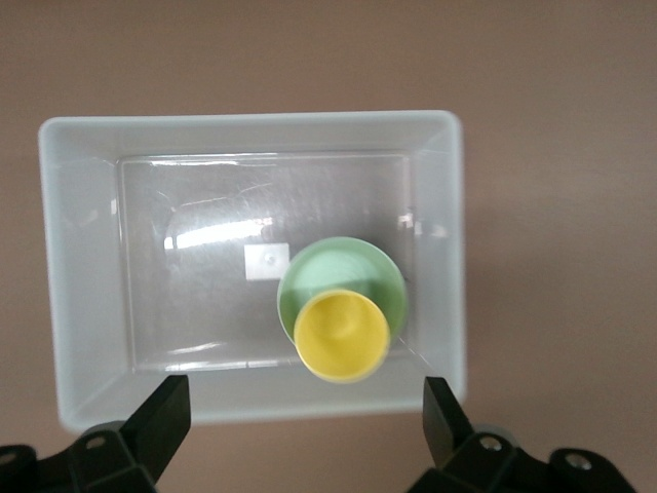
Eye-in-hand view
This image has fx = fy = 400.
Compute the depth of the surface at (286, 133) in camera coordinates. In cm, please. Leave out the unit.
34.6

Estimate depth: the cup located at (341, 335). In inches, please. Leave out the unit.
14.4

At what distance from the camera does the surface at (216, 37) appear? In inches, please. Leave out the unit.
15.5

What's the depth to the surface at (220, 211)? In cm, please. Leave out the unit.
40.3

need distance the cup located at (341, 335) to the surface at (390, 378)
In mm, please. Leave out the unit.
70

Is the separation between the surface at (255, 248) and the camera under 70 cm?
yes

